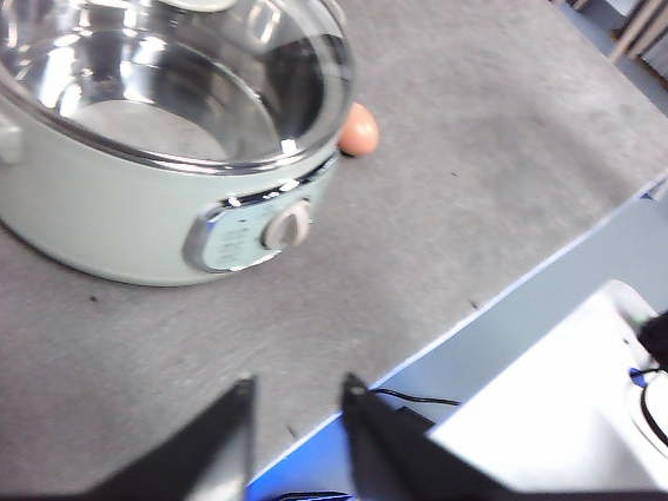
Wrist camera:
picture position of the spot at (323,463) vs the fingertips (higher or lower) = lower
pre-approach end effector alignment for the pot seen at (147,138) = 12.2 cm left, 3.0 cm up
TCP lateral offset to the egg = 5.7 cm right
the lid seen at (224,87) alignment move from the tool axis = 6.2 cm left, 6.8 cm up
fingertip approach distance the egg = 40.8 cm
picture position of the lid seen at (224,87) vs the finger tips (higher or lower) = higher
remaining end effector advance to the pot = 32.9 cm
